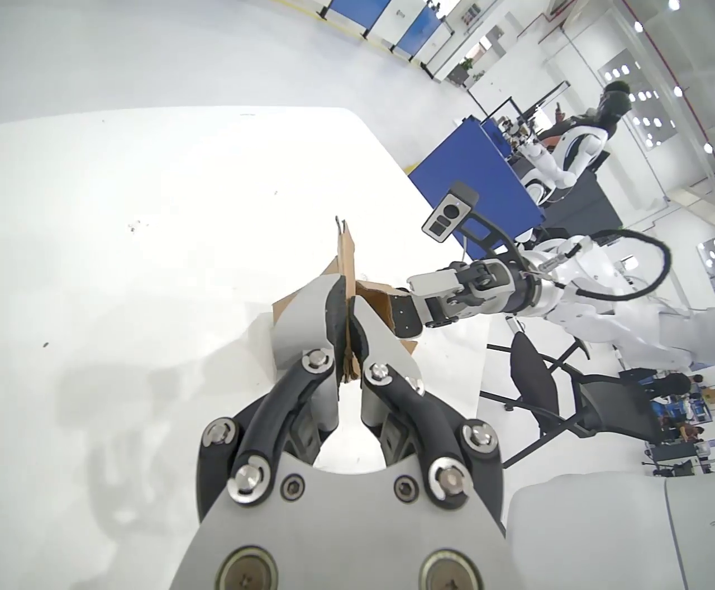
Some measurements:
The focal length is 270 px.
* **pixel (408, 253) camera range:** 1.7 ft
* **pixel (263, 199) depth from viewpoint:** 1.1 ft
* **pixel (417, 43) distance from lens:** 17.6 ft
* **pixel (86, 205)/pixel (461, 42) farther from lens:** pixel (461, 42)
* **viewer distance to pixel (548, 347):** 10.1 ft
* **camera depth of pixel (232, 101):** 4.8 ft
